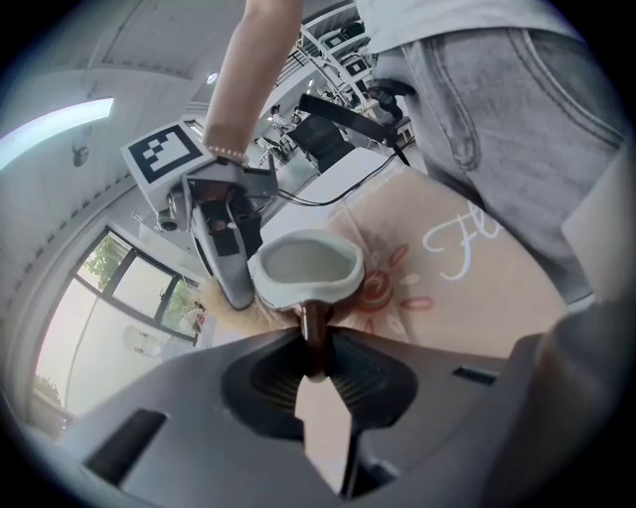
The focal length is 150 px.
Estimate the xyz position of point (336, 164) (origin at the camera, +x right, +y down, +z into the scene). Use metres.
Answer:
(0.060, -0.257, 0.391)

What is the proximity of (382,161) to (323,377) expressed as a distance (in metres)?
0.338

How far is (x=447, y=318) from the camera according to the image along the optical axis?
88 mm

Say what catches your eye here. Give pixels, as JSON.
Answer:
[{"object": "cup", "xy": [302, 268]}]

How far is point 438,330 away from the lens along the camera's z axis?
0.089 meters

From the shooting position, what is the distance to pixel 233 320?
13.1cm

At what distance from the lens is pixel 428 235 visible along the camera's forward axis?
132 mm

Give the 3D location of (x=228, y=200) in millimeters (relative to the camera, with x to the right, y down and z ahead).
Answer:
(-85, -51, 129)

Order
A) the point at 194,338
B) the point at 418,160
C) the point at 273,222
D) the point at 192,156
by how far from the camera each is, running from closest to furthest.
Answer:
1. the point at 192,156
2. the point at 273,222
3. the point at 418,160
4. the point at 194,338

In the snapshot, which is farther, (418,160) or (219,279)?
(418,160)

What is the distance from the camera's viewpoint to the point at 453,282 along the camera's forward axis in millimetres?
97

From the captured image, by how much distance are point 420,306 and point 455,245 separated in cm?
6.6

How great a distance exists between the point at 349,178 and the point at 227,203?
259mm

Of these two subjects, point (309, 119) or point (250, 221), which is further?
point (309, 119)

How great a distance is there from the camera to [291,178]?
2.923m

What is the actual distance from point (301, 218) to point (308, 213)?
0.071ft

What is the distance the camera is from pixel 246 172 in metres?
0.148

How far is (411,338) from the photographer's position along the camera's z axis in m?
0.099
